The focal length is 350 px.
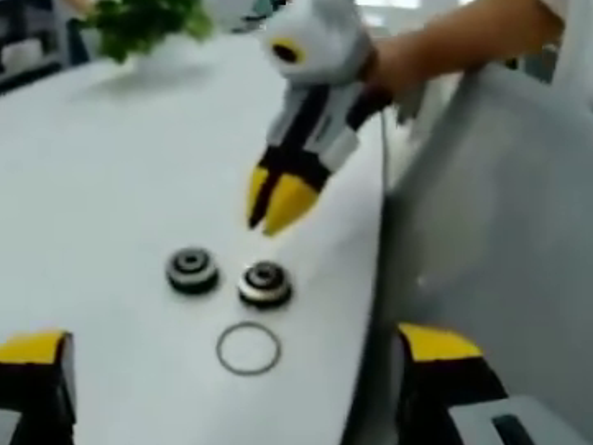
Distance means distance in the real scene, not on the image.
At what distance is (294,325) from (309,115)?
6.64 inches

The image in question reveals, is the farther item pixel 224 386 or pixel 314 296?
pixel 314 296

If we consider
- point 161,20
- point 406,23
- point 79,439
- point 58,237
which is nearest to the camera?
point 79,439

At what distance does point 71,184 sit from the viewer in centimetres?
39.0

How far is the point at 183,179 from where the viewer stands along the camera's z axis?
0.415m

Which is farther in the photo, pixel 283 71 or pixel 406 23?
pixel 406 23

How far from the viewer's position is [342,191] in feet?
1.342

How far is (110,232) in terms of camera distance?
1.058ft

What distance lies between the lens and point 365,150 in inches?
19.88

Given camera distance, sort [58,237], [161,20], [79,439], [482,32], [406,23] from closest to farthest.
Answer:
1. [79,439]
2. [482,32]
3. [58,237]
4. [161,20]
5. [406,23]

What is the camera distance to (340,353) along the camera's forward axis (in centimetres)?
23.6

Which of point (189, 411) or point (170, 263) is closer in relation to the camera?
point (189, 411)

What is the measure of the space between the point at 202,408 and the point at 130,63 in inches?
50.36

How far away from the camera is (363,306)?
27.2 cm

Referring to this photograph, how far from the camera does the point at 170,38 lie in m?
0.762

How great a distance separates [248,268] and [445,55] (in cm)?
26.2

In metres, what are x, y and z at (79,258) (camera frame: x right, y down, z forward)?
(-0.202, 0.041, 0.286)

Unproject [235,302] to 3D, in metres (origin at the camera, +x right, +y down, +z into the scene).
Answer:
(-0.046, 0.064, 0.268)

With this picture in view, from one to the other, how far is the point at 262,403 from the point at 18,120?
820 millimetres

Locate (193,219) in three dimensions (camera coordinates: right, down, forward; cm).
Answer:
(-10.6, -0.2, 35.1)

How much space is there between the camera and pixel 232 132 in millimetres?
544

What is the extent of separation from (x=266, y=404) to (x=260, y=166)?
18.4 centimetres

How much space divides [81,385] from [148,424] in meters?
0.057
